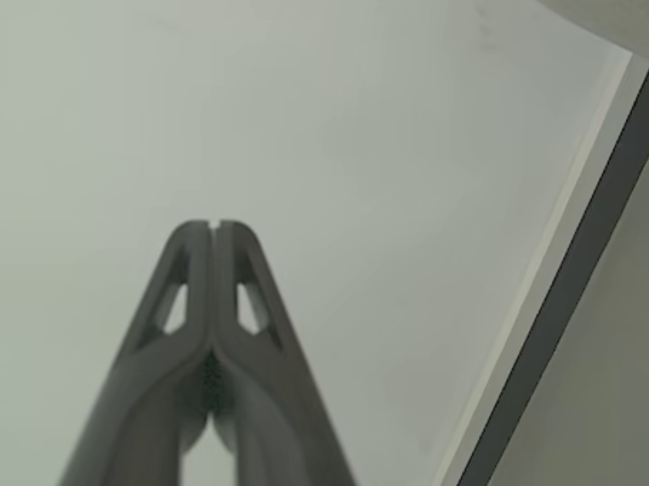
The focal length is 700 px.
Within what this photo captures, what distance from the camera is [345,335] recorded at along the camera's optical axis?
0.763 metres

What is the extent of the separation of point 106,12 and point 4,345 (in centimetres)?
36.2

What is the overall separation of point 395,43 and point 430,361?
36.8cm

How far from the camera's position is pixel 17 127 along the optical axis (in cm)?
56.9

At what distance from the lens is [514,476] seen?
2.896 ft

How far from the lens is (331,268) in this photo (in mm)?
714

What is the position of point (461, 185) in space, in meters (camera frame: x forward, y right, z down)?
(0.696, 0.127, -0.056)

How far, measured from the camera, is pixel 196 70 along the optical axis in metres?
0.577

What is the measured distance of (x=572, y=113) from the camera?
2.233 feet

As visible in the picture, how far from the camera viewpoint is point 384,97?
62.9 cm

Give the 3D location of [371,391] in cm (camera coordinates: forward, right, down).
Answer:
(81.3, 4.7, 16.7)

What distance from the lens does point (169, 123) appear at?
1.957 feet

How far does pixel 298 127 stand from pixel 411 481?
503mm

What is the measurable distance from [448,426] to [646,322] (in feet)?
0.860

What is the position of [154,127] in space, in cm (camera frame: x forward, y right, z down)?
(59.6, -15.3, -10.2)

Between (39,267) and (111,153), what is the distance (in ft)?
0.467

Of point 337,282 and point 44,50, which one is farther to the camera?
point 337,282

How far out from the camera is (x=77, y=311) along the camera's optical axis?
2.224 ft

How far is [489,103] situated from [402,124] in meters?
0.081
